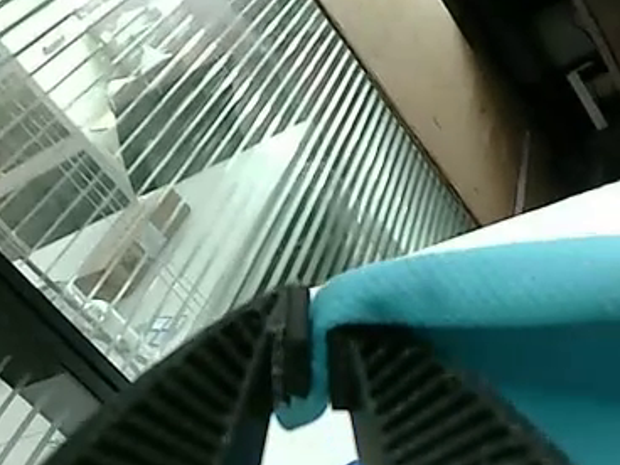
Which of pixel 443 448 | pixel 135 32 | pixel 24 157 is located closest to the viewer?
pixel 443 448

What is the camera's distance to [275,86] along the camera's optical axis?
1269 millimetres

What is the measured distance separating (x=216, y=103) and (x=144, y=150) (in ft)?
0.616

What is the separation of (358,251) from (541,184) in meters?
0.960

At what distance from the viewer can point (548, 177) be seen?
2.124 m

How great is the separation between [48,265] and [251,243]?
0.323m

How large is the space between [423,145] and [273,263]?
61.3 centimetres

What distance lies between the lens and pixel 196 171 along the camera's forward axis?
1.046 meters

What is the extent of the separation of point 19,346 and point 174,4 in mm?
606

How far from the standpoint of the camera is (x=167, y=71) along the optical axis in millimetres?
1064

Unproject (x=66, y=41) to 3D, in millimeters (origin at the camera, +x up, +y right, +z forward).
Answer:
(232, -295, 930)

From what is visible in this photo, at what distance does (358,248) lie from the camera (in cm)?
128.7

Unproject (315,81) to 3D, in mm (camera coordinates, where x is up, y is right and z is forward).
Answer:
(275, 10, 1375)

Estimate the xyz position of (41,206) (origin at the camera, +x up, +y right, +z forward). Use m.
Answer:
(0.029, -0.286, 0.831)

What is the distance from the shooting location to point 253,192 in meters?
1.123

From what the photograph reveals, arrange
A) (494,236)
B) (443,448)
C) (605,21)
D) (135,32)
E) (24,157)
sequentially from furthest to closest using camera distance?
(605,21)
(135,32)
(24,157)
(494,236)
(443,448)

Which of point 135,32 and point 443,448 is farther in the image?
point 135,32

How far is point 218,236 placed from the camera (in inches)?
40.58

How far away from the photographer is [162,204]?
978 millimetres

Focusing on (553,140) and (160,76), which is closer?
(160,76)

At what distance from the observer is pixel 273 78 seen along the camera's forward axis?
1.273 metres

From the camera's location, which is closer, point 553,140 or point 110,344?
point 110,344

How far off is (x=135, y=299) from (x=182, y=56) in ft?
1.284
